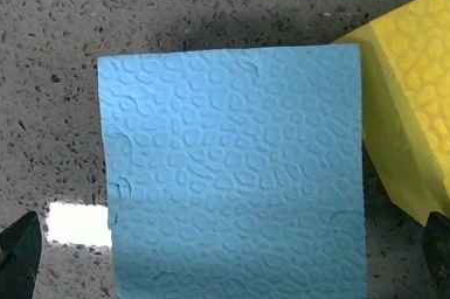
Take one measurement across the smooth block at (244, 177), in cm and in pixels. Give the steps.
Real size ≈ 5.5 cm
Opposite edges: (108, 182), (361, 174)
Size in the image = sqrt((361 - 108)^2 + (182 - 174)^2) = 253 px
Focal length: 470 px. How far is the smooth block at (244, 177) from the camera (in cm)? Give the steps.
Depth = focal length * real size / size in the image = 470 * 5.5 / 253 = 10.2 cm
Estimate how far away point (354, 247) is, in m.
0.100
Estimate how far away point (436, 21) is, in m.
0.093
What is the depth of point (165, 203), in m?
0.104
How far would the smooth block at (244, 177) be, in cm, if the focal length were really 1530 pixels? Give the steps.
Depth = focal length * real size / size in the image = 1530 * 5.5 / 253 = 33.3 cm
